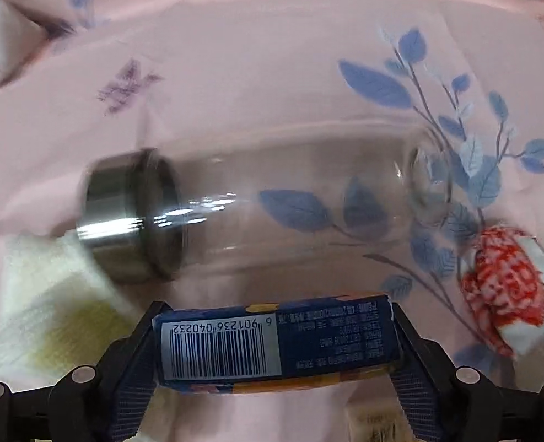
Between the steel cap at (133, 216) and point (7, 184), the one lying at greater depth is point (7, 184).
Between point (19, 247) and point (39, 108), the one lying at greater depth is point (39, 108).
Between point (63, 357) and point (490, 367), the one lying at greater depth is point (490, 367).
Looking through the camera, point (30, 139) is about 9.3 inches away.
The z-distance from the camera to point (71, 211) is 8.1 inches.
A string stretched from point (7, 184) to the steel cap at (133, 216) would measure 7.3 inches.
